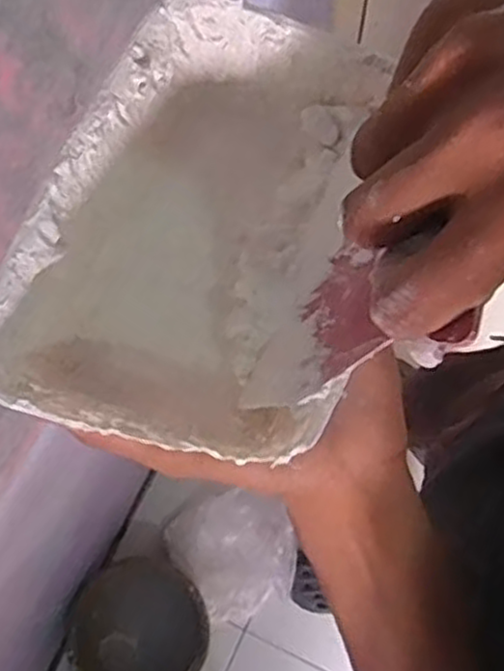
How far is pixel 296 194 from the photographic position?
0.306 m

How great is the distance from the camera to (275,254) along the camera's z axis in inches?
11.58

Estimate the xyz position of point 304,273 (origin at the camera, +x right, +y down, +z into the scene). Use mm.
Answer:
(20, -24, 288)

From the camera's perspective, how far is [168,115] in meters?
0.318

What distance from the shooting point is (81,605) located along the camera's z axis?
137.8 centimetres

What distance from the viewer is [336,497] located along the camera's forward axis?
31.1 centimetres

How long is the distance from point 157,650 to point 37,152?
112.8 cm

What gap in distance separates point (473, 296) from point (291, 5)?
2.844ft

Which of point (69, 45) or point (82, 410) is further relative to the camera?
point (69, 45)

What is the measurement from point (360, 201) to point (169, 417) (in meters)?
0.127

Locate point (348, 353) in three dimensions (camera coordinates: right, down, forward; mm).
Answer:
(31, 5, 240)

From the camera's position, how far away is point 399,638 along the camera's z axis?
0.339m

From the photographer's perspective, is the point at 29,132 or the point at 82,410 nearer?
the point at 82,410

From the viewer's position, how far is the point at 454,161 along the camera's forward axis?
0.192 meters

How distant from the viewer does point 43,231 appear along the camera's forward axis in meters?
0.266

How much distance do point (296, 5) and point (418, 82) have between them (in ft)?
2.780

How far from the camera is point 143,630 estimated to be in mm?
1416

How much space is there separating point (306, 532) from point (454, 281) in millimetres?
162

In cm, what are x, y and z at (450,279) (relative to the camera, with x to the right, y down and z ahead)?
(5.2, -1.5, 19.6)

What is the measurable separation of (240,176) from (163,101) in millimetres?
48
